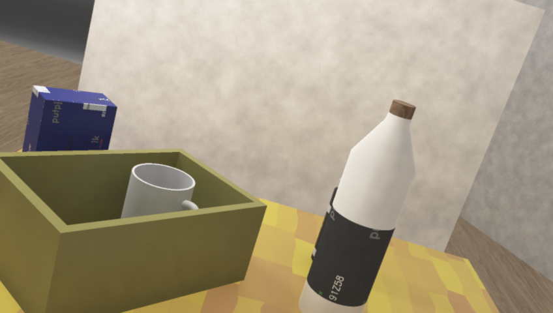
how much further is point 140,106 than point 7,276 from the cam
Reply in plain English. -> Depth-wise, point 140,106 exceeds point 7,276 by 62.0 cm.
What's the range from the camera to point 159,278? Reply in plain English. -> Relative to the camera, point 159,278 sits at a depth of 69.4 cm.
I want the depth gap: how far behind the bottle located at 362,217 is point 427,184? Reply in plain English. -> The additional distance from the camera to point 427,184, beyond the bottle located at 362,217, is 56.7 cm.
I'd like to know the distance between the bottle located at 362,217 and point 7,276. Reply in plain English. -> The distance from the bottle located at 362,217 to point 7,276 is 42.2 cm.
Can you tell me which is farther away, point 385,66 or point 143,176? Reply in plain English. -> Looking at point 385,66 and point 143,176, the one further back is point 385,66.
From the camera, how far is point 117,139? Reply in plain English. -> The z-distance from the camera to point 117,139 is 129.5 cm.
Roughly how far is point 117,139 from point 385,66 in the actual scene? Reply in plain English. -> The estimated distance from point 385,66 to point 117,139 is 61.5 cm.
